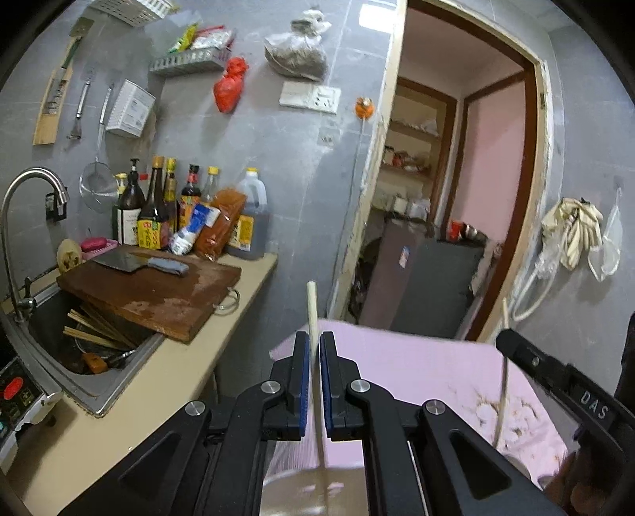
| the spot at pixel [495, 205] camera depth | 1105 millimeters |
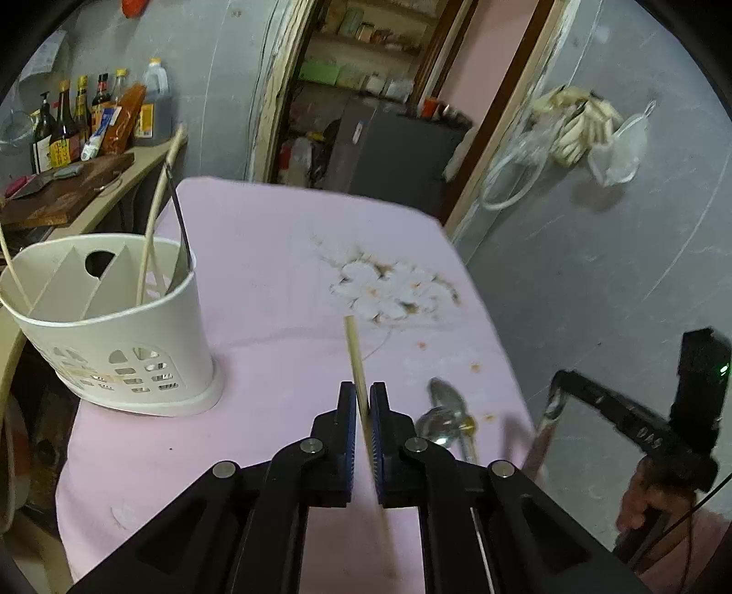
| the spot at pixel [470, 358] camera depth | 313 millimeters |
